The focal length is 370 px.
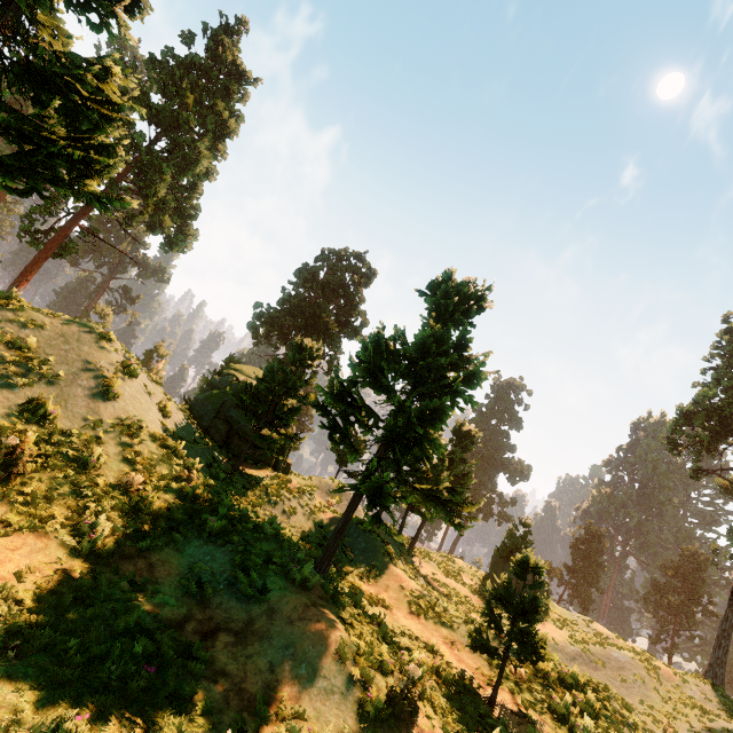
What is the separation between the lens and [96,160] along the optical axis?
743 cm

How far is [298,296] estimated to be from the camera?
35.7m

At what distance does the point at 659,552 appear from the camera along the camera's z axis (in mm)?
78188

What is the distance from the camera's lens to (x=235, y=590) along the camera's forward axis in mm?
7016

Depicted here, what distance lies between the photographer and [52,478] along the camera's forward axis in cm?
721

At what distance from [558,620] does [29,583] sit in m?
35.1

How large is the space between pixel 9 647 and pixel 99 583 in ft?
5.94

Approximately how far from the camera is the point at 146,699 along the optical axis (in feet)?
14.5

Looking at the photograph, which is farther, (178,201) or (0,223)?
(0,223)

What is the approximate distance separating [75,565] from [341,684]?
15.6 ft

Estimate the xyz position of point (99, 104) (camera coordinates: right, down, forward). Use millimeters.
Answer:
(-6402, -6265, 8773)

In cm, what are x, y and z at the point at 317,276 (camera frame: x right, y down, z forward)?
(-508, -939, 3828)

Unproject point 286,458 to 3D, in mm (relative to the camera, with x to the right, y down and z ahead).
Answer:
(-4167, 4827, 19188)

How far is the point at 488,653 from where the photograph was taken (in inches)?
344

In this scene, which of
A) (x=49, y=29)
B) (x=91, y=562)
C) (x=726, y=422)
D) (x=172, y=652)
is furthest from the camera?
(x=726, y=422)

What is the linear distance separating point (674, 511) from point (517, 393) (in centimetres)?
4291

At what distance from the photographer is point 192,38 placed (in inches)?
1151

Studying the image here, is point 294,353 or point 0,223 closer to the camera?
point 294,353

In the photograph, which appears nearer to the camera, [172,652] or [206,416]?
[172,652]

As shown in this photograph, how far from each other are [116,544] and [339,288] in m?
31.8

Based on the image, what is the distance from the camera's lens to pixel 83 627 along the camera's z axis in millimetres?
4934

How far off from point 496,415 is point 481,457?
387 inches

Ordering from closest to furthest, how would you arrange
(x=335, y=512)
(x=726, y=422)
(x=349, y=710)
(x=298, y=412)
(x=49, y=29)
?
(x=349, y=710)
(x=49, y=29)
(x=298, y=412)
(x=335, y=512)
(x=726, y=422)
